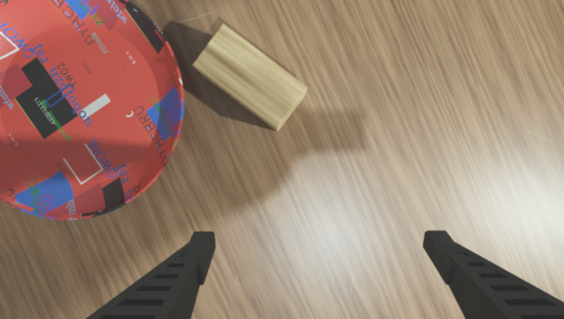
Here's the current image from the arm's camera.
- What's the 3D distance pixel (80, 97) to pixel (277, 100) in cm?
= 13.1
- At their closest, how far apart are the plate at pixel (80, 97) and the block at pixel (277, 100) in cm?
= 1.1
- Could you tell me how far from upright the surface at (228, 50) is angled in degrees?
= 90
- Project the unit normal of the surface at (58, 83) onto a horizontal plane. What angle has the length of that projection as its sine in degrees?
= 0
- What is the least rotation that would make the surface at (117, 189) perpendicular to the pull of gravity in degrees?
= 37
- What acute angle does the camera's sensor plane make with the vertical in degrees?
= 88
